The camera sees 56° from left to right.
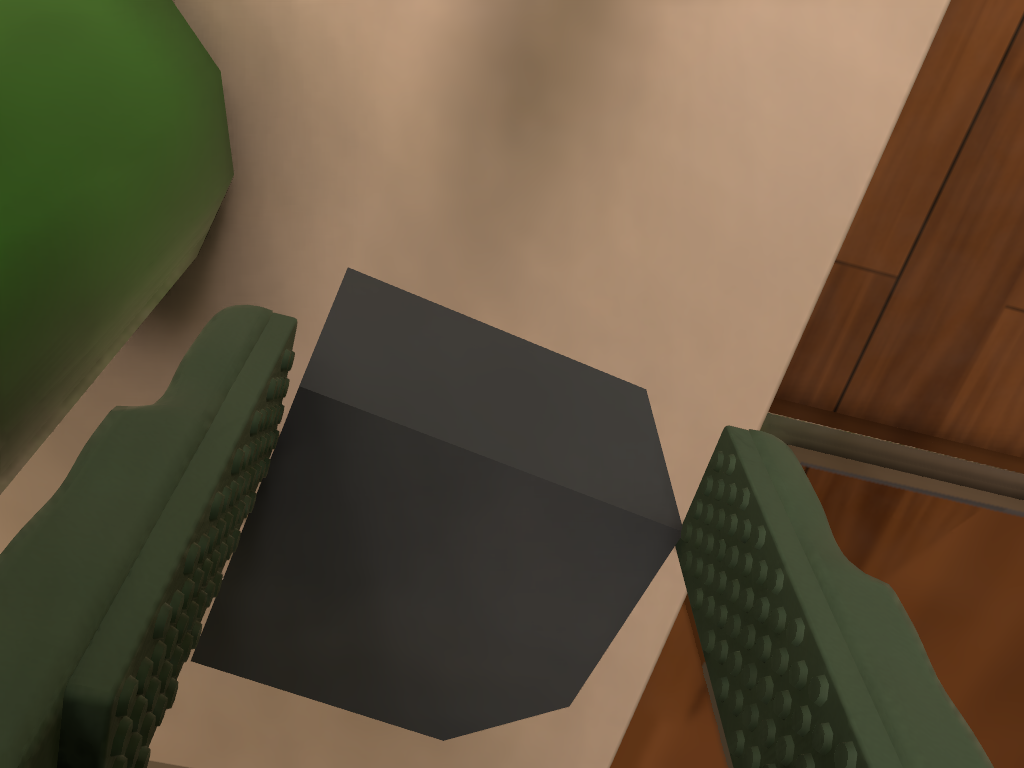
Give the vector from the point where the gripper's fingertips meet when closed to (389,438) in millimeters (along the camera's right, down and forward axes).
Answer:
(-15, 4, -10)

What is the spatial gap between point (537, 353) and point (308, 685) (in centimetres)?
6.9

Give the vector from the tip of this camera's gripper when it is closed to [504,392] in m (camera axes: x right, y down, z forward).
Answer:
(0.001, -0.003, 0.011)

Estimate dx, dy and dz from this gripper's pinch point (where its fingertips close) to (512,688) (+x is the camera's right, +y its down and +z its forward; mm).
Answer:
(2, 46, 13)

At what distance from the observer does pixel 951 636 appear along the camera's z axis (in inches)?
35.23

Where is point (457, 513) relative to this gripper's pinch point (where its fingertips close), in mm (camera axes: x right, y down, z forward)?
(-6, 15, -4)

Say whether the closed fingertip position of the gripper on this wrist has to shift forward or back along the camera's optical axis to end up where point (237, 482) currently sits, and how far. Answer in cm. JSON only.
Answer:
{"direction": "back", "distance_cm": 3.9}

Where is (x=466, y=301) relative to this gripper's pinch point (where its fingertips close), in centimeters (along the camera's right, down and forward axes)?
(-1.1, -2.8, 13.2)

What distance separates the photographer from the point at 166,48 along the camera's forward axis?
223mm

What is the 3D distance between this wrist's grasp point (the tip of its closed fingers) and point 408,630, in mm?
38

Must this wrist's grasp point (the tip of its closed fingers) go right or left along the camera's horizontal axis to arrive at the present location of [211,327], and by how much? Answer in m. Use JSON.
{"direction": "left", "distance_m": 0.035}

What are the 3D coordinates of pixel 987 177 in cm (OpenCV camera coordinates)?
(53.2, -23.1, 108.4)

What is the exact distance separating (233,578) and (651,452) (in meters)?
0.070

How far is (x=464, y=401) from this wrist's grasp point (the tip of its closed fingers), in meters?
0.006

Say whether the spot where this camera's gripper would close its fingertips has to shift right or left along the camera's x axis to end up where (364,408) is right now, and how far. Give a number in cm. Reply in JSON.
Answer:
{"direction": "left", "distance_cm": 1.8}

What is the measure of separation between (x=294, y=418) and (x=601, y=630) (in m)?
0.059

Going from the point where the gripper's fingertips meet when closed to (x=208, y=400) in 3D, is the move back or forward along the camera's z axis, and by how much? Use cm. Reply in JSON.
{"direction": "back", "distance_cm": 4.1}

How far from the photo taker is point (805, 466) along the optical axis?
112.7 centimetres

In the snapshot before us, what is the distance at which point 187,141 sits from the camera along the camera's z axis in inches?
8.75

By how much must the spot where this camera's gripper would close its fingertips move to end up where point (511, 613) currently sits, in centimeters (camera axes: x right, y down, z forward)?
(0.2, 3.2, 0.5)
